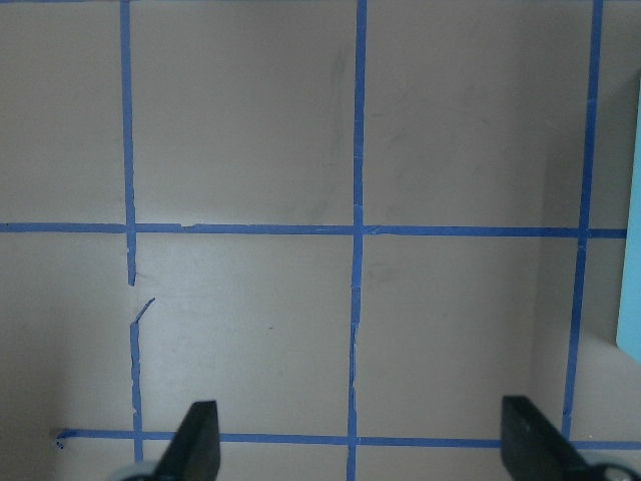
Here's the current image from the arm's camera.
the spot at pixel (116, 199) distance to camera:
504 millimeters.
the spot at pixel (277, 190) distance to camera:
498 millimeters.
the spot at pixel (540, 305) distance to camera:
505 millimeters.
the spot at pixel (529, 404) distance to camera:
137 millimeters.
